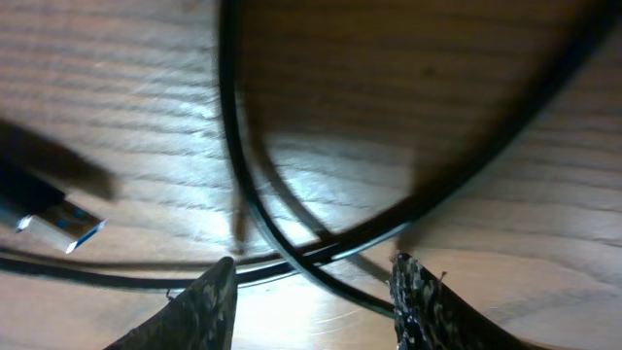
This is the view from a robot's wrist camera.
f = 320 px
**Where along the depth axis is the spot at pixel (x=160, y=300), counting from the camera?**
about 11.8 cm

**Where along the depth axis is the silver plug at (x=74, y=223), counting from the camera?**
about 8.2 cm

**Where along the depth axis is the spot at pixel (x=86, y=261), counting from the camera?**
about 10.7 cm

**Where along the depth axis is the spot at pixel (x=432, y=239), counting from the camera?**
about 9.6 cm

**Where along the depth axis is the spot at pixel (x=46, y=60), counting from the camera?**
about 7.1 cm

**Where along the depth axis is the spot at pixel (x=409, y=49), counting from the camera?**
about 6.7 cm

